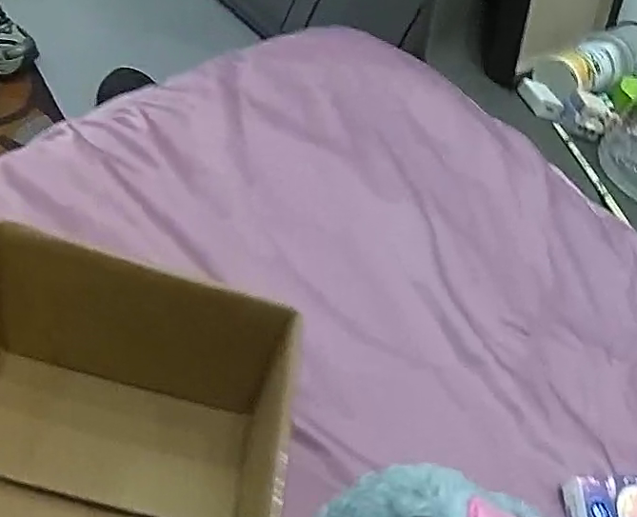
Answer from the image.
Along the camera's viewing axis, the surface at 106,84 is 1194mm out.
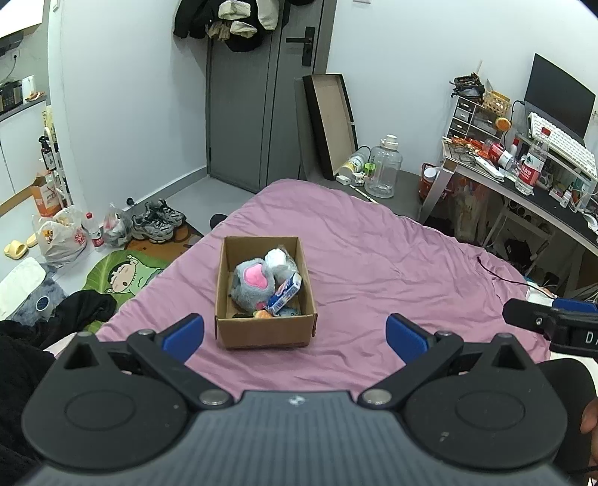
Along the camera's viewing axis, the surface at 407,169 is 1224mm out.
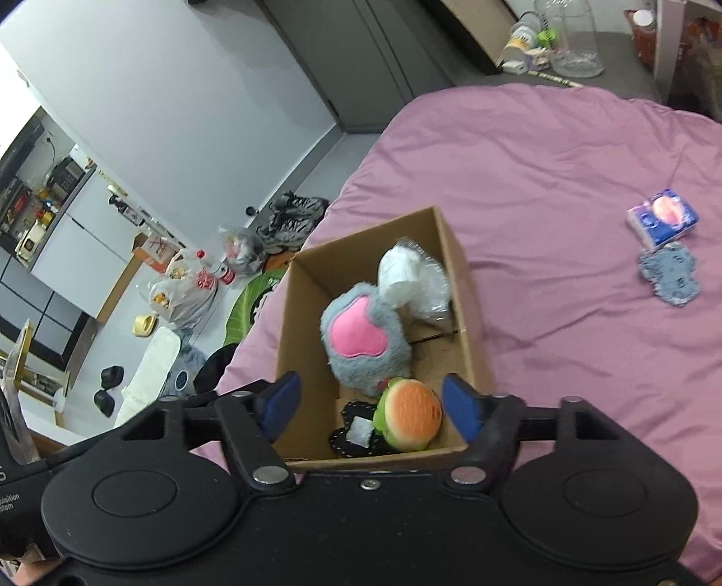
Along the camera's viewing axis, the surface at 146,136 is 936mm out.
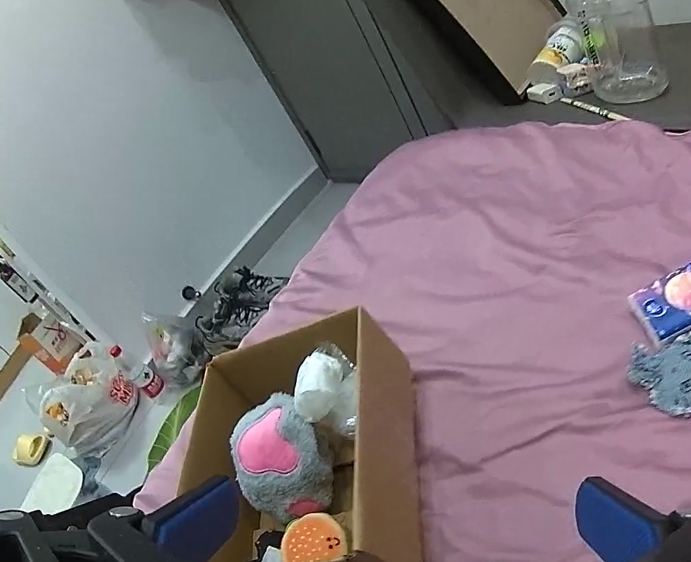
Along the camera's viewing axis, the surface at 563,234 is 474mm out.
